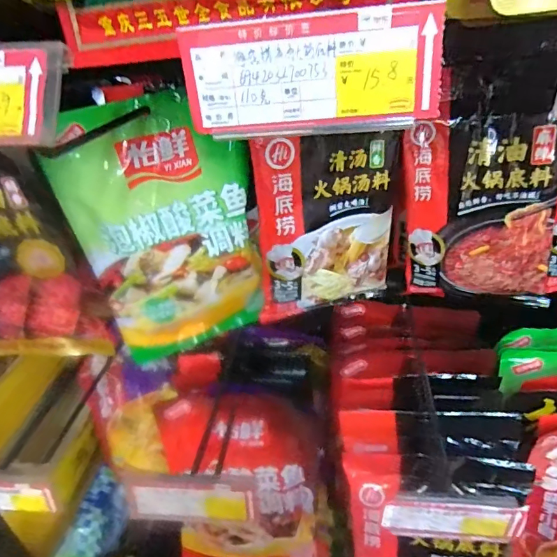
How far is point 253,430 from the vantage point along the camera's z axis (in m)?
0.465

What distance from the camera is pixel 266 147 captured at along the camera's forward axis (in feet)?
1.247

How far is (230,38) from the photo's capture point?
164 millimetres

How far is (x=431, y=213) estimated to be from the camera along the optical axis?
0.442 metres

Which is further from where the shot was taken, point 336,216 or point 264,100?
point 336,216

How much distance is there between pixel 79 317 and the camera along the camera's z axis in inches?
15.85

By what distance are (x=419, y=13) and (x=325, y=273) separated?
31.2 cm

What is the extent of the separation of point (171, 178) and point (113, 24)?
0.169m

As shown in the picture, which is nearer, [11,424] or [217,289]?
[217,289]

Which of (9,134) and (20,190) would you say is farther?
(20,190)

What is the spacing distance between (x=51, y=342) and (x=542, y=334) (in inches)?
20.70

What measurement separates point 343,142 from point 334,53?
9.61 inches

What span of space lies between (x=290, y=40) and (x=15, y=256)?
31.8 cm

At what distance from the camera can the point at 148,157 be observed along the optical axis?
1.250 ft

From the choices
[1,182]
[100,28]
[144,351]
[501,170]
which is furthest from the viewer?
[144,351]

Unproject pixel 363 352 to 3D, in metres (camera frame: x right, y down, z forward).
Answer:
(0.099, 0.086, 0.509)

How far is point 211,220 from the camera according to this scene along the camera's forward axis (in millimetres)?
414

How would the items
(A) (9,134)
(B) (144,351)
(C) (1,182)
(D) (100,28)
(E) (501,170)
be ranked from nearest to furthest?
1. (A) (9,134)
2. (D) (100,28)
3. (C) (1,182)
4. (E) (501,170)
5. (B) (144,351)

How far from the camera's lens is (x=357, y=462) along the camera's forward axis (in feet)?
1.295

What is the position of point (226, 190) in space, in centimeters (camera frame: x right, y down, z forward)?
(-4.8, -8.1, 40.6)

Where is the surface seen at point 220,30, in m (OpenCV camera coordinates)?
(-0.021, -0.091, 0.163)

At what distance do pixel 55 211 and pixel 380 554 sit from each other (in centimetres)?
43.0

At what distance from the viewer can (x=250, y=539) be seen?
0.508m
